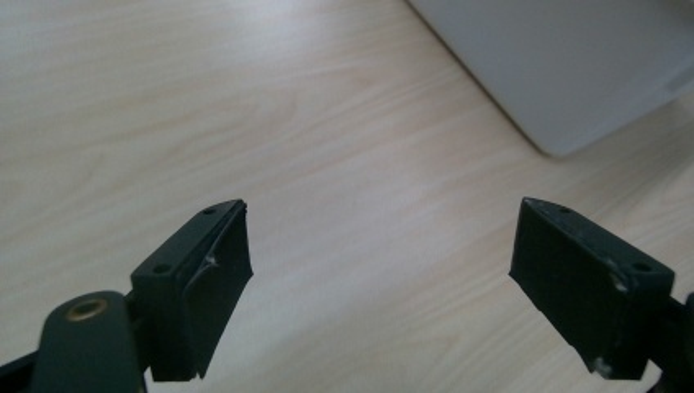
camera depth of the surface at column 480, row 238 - 0.22 m
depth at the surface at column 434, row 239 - 0.21 m
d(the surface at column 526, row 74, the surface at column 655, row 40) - 0.07 m
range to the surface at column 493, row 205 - 0.23 m
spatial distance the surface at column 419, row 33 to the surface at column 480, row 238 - 0.17 m
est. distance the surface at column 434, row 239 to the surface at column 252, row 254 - 0.11 m
